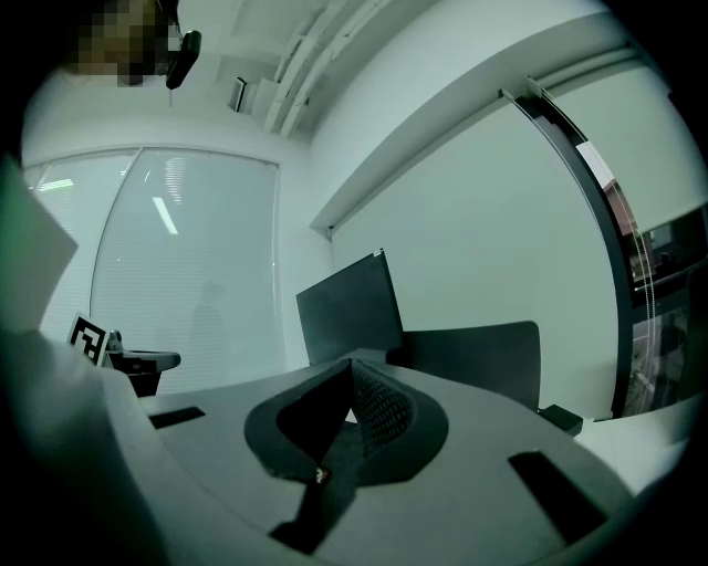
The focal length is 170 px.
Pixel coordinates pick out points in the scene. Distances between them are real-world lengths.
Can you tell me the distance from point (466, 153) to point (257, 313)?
1.276 metres

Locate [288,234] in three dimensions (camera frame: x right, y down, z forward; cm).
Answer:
(-46.0, -31.5, 109.1)

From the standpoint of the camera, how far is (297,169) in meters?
1.253

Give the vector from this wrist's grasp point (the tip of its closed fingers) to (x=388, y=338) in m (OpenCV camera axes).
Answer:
(0.080, 0.073, 0.239)

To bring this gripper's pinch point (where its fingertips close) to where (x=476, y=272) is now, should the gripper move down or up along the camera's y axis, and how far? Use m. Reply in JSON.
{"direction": "up", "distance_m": 0.079}

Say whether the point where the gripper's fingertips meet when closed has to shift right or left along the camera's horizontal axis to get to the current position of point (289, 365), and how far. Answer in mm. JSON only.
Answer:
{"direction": "left", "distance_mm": 378}

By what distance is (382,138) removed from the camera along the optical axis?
23.42 inches

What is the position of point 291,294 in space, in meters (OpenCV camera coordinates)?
(-0.397, 0.089, 1.011)

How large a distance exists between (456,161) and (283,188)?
1167 millimetres

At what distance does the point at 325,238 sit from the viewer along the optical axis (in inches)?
49.43

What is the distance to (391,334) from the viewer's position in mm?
338

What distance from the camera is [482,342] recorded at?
0.977ft

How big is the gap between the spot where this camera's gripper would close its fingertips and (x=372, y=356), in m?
0.320

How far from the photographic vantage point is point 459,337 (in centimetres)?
34.0

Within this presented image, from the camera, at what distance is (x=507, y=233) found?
1.292 ft

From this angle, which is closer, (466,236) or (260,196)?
(466,236)

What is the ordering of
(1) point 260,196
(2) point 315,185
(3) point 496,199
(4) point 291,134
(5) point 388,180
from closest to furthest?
(3) point 496,199, (5) point 388,180, (1) point 260,196, (2) point 315,185, (4) point 291,134

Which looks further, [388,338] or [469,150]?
[469,150]

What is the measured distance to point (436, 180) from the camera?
1.904 ft

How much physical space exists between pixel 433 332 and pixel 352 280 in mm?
248

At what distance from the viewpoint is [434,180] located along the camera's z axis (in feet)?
1.929

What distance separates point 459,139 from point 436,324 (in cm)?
73.6

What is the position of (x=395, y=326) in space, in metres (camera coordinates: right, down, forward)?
(0.083, 0.094, 0.328)

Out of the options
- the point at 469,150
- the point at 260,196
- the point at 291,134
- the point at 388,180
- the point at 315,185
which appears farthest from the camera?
the point at 291,134

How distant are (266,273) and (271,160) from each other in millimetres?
952

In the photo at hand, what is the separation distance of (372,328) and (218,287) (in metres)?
0.916

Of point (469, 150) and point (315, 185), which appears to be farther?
point (315, 185)
